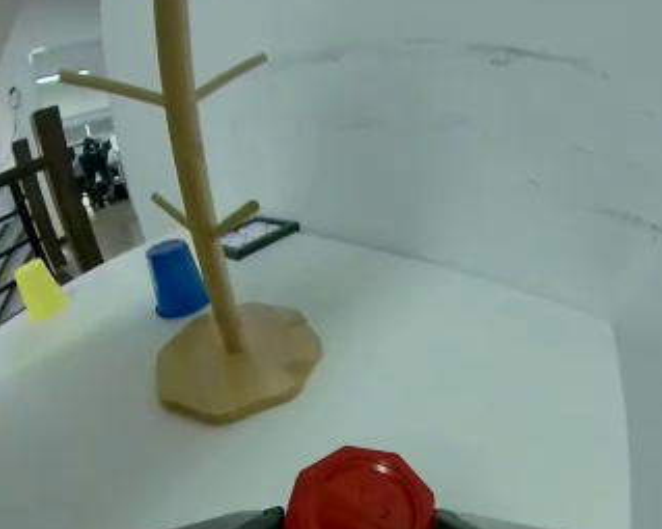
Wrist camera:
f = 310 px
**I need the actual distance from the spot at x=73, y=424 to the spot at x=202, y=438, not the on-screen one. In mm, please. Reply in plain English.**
The 3D distance between the spot at x=73, y=424 and the spot at x=202, y=438 comes to 145 mm.

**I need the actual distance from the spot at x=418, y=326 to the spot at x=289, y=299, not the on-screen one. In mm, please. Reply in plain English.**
The 3D distance between the spot at x=418, y=326 and the spot at x=289, y=299 comes to 159 mm.

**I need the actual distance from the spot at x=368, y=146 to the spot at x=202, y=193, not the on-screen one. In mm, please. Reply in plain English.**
The 3D distance between the spot at x=368, y=146 and the spot at x=202, y=193 comes to 309 mm.

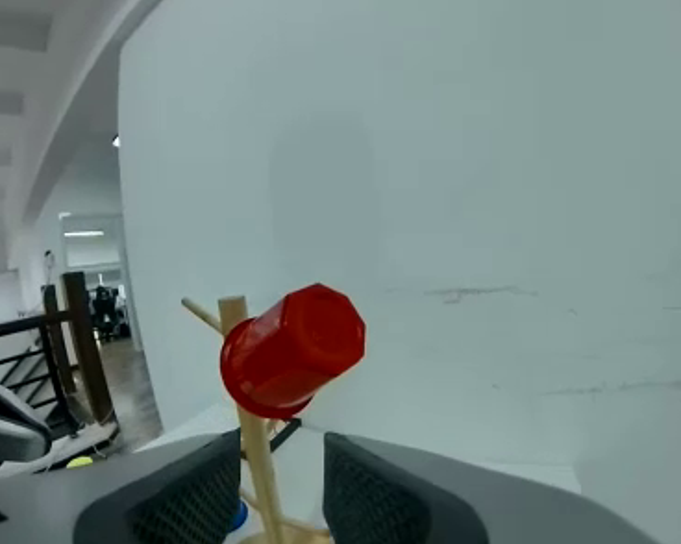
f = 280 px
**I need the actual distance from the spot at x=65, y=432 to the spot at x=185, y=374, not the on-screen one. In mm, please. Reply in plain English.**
The 3D distance between the spot at x=65, y=432 and the spot at x=185, y=374 comes to 1841 mm.

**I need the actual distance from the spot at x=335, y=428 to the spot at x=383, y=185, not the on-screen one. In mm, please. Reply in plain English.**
The 3D distance between the spot at x=335, y=428 and the spot at x=383, y=185 comes to 466 mm.

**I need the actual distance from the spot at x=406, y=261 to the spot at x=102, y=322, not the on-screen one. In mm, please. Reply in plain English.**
The 3D distance between the spot at x=406, y=261 and the spot at x=102, y=322 comes to 5398 mm.

